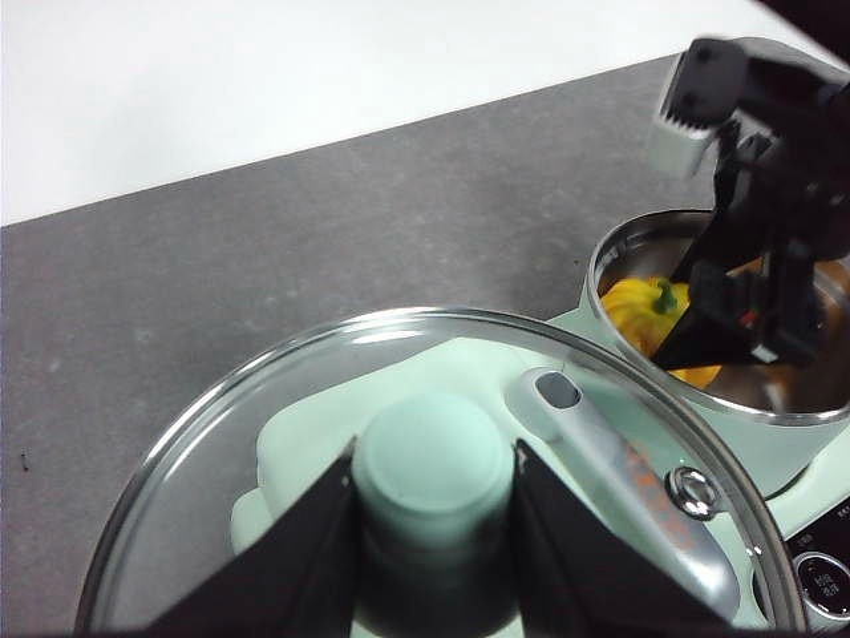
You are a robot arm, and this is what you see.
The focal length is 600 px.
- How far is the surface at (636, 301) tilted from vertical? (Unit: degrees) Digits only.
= 81
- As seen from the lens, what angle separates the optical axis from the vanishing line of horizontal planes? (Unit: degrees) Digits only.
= 47
